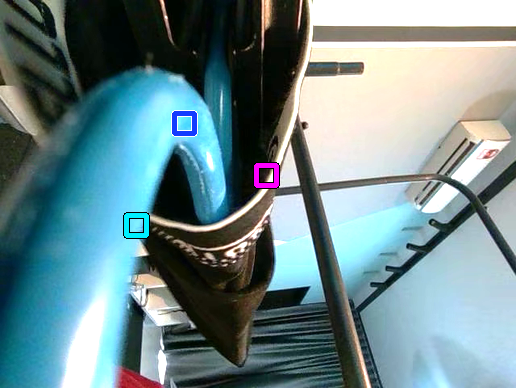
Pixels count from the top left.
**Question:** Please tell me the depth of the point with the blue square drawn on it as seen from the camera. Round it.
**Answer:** about 7 cm

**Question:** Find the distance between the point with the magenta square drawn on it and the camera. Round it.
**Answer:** about 8 cm

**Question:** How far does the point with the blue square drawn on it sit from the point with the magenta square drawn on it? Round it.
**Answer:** about 2 cm

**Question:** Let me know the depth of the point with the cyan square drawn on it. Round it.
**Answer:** about 6 cm

